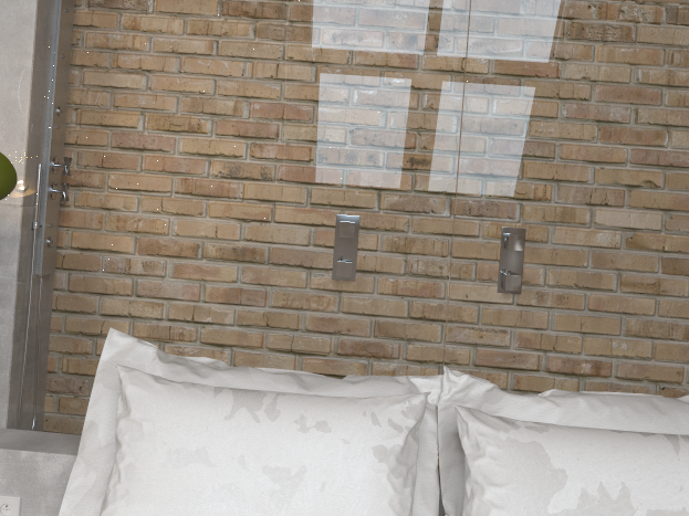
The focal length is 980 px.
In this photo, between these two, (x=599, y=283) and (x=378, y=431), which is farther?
(x=599, y=283)

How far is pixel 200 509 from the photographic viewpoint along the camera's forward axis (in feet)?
6.83

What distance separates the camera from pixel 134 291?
8.86 feet

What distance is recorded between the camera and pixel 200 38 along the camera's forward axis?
2.66m

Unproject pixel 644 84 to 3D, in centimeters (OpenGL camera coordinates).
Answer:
(80, 47, -266)

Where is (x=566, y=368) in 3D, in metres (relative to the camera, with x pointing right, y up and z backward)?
(0.60, -0.30, -2.70)

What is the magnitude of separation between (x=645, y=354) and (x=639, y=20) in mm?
897

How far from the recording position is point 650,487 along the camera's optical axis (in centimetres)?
214

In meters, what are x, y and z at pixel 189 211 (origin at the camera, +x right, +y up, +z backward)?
(-0.43, 0.13, -2.69)

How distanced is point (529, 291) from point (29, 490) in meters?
1.41

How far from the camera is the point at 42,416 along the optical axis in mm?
2722

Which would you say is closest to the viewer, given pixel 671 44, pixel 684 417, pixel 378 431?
pixel 378 431

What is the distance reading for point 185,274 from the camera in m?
2.70

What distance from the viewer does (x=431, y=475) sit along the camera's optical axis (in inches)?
93.7

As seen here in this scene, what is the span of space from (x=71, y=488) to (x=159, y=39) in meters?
1.21

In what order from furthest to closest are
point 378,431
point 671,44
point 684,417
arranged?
point 671,44, point 684,417, point 378,431

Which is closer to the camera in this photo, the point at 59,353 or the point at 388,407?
the point at 388,407

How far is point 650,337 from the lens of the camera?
2692 mm

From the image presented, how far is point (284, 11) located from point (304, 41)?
99 millimetres

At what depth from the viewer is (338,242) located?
8.82 feet

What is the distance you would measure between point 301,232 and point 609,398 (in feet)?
2.95

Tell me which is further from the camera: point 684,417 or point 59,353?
point 59,353

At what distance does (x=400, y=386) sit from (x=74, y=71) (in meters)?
1.24
